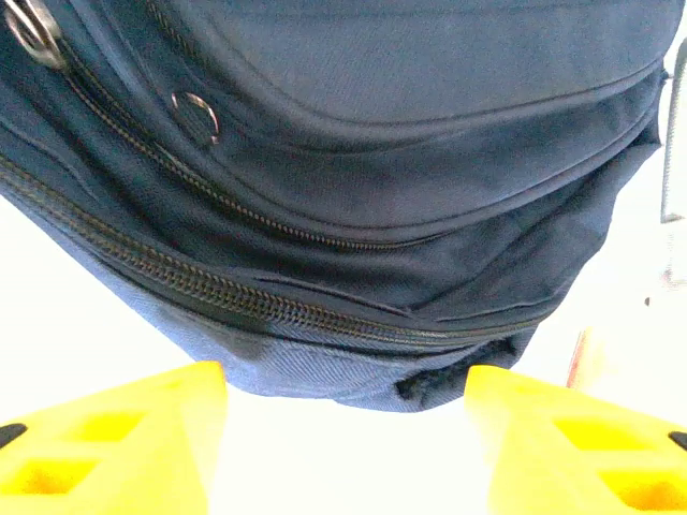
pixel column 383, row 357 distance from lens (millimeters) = 122
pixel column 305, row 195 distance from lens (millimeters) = 113
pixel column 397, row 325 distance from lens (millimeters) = 123
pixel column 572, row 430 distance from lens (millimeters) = 70
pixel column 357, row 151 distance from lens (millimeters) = 119
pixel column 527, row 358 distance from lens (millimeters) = 276
